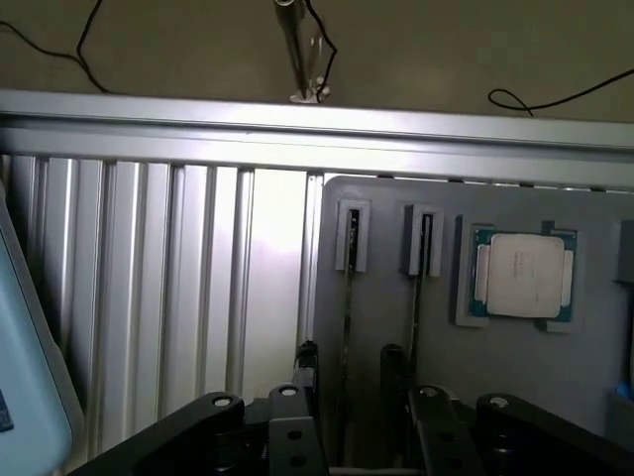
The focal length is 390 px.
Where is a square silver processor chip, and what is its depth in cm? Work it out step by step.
Pixel: (525, 280)
Edges: (526, 316), (530, 234)
Span in pixels = √((530 - 526)² + (316 - 234)²) = 82 px
Real span ≈ 4.2 cm
Depth = focal length × real span / span in pixels = 390 × 4.2 / 82 = 20.0 cm
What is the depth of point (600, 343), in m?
0.208
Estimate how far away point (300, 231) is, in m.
0.219
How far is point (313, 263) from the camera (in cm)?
22.0
